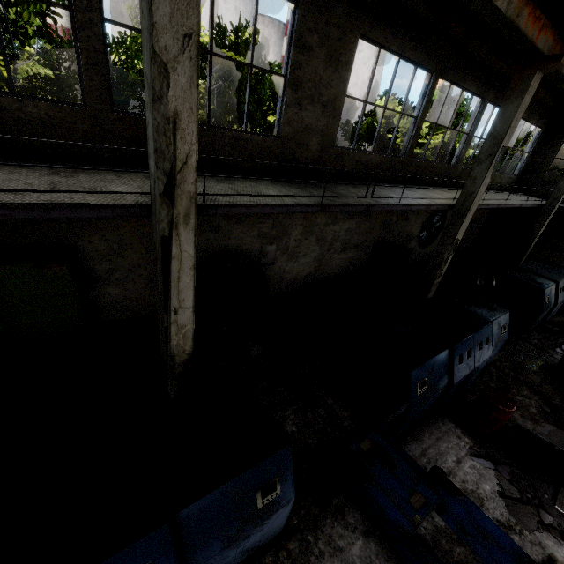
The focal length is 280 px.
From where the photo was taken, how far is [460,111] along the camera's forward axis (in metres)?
25.2

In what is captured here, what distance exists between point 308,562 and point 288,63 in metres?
9.39

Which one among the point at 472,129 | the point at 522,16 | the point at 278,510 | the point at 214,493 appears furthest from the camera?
the point at 472,129

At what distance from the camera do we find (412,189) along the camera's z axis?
1020cm

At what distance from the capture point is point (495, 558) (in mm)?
3047

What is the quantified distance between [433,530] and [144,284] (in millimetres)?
7538

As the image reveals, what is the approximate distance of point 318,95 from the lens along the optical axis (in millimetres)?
7258

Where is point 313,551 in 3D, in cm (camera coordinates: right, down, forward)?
(46, 392, 411)

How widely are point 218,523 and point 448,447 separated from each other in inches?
203

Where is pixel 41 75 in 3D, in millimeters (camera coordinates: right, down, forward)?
(-7751, -6670, 9102)

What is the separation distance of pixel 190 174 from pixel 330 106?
5862 mm

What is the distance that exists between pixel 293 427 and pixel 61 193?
5.56 meters

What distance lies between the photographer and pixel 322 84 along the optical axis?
7.16 metres

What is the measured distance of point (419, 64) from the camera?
875 cm

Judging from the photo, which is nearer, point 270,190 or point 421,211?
point 270,190

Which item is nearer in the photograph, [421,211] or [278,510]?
[278,510]

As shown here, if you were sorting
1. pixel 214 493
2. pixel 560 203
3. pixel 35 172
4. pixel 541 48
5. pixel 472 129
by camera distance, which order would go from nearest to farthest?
pixel 214 493 < pixel 35 172 < pixel 541 48 < pixel 472 129 < pixel 560 203

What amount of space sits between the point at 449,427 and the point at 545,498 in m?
1.75

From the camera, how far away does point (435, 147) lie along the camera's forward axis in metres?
18.0

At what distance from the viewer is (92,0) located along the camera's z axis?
4355 millimetres

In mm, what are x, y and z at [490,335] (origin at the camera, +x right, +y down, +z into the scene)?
(5274, 1349, 7137)

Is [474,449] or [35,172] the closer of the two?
[35,172]

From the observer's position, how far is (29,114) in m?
4.55
